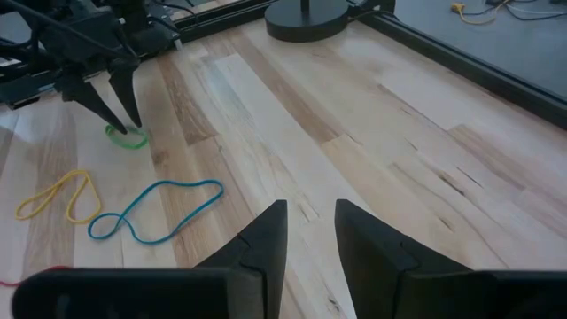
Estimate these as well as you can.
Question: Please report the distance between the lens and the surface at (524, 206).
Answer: The camera is 9.7 in from the surface at (524, 206).

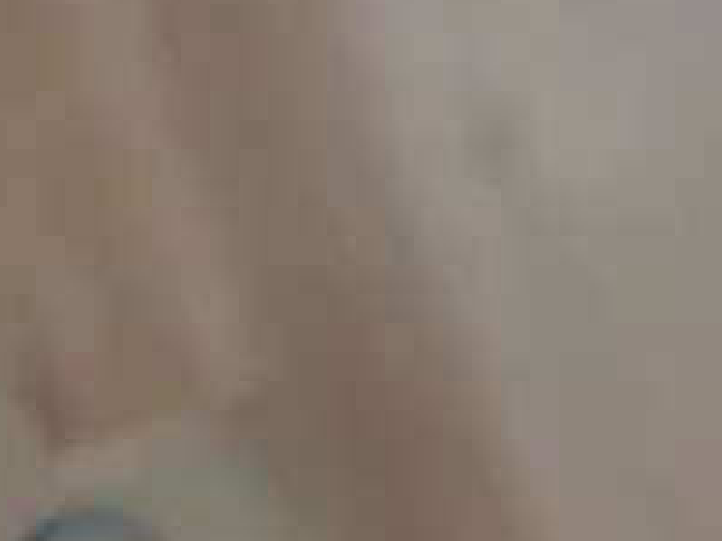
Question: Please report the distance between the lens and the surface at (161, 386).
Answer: The camera is 8.7 in from the surface at (161, 386).

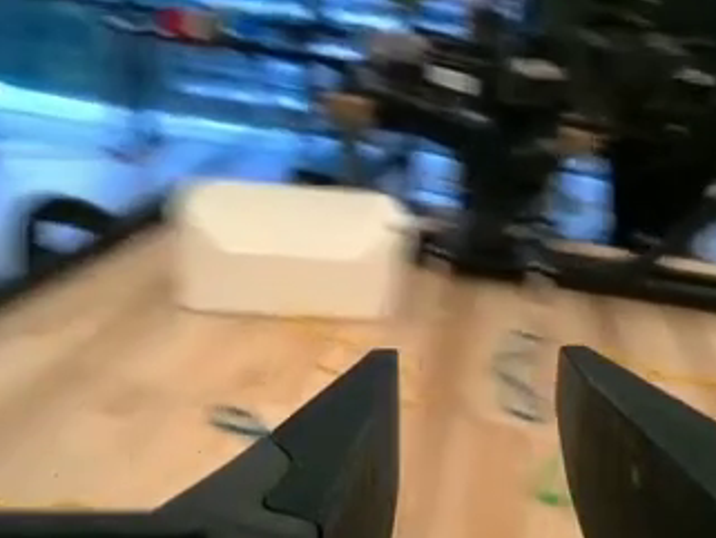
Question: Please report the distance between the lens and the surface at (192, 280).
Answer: The camera is 23.7 in from the surface at (192, 280).

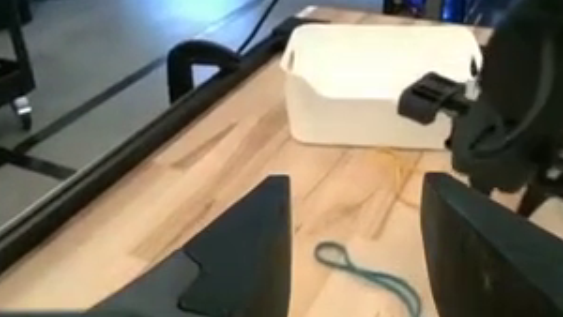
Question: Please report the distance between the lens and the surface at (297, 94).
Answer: The camera is 23.2 in from the surface at (297, 94).

